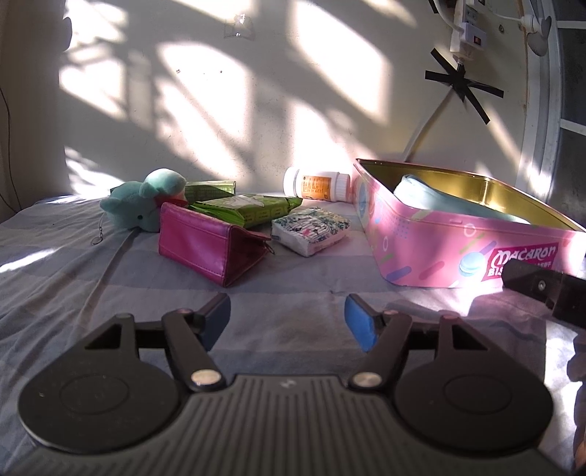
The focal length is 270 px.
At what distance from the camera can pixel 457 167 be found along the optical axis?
49.3 centimetres

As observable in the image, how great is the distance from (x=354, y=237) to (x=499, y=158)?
0.50 m

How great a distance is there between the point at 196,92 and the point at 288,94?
15.9 centimetres

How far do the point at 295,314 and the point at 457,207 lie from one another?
207 millimetres

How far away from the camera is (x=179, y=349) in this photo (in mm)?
71

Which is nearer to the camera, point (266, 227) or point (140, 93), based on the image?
point (266, 227)

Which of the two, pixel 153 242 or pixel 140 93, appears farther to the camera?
pixel 140 93

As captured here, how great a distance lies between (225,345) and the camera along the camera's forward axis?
0.16 m

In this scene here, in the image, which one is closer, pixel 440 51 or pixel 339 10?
pixel 339 10

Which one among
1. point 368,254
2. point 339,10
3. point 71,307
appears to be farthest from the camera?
point 339,10

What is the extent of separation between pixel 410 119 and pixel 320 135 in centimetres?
18.1

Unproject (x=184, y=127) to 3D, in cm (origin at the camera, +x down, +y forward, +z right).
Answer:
(-19.0, 43.2, -17.9)

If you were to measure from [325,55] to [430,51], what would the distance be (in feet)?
0.71

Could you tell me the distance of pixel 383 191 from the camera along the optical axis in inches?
9.84

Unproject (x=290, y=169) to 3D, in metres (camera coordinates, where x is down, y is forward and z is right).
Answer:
(-0.112, 0.452, 0.007)

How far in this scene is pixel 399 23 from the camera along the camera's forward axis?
359 millimetres

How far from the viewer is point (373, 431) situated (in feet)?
0.14

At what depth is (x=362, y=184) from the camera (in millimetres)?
357

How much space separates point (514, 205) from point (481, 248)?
0.971 ft

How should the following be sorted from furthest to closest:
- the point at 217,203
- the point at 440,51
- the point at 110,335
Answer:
the point at 440,51
the point at 217,203
the point at 110,335

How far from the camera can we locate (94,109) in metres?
0.39

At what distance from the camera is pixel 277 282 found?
22.8cm

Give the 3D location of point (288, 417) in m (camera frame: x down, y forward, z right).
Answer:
(0.038, 0.048, 0.001)
